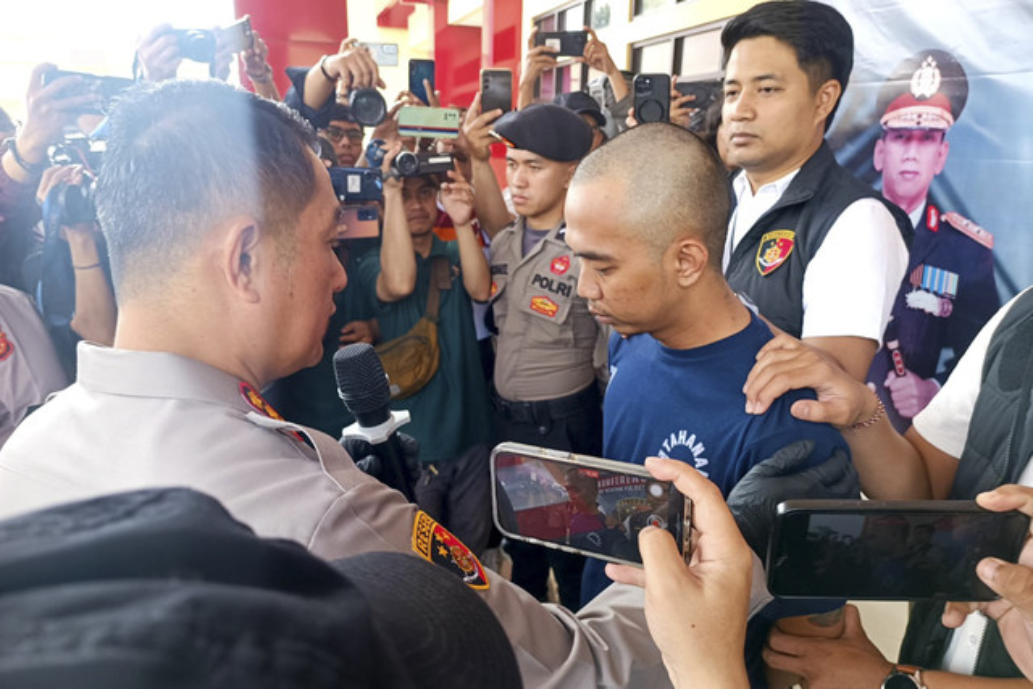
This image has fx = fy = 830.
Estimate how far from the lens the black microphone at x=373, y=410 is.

~40.2 in

